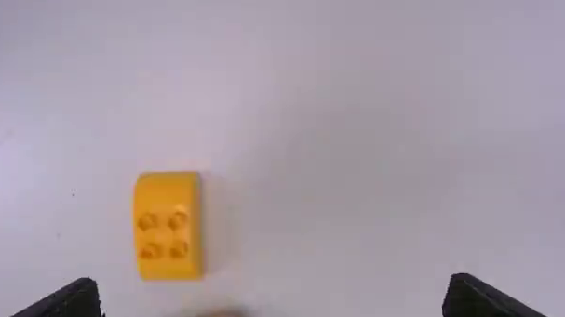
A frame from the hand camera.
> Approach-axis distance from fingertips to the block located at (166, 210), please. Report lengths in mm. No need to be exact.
86 mm.
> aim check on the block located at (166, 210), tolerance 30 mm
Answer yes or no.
No.
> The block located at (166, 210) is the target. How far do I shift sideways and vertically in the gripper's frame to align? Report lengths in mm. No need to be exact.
Left by 55 mm, down by 30 mm.
